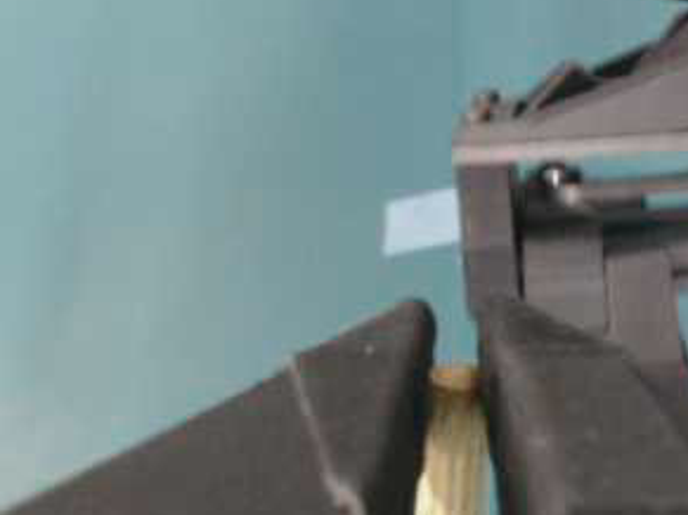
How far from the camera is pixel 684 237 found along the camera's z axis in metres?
0.253

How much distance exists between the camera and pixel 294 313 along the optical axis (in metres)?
0.394

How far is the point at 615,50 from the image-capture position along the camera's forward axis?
16.42 inches

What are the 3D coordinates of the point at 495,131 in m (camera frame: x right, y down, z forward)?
(0.023, -0.020, 0.238)

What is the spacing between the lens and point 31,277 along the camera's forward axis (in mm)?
422

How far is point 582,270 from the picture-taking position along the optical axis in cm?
25.0

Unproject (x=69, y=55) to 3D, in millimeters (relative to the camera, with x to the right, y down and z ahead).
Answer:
(-82, -61, 470)

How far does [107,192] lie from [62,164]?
19 millimetres

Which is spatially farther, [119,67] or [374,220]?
[119,67]

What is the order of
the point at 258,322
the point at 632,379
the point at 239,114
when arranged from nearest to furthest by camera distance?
the point at 632,379, the point at 258,322, the point at 239,114

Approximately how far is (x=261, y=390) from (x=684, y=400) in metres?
0.034

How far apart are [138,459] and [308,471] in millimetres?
12

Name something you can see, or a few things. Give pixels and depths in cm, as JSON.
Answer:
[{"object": "rod", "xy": [448, 502], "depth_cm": 15.7}]

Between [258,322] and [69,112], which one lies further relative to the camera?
[69,112]

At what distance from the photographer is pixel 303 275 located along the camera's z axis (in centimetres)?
40.1

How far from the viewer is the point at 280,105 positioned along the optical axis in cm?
43.9

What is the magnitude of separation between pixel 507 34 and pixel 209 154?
9.0 cm

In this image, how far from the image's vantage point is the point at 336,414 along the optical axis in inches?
4.65
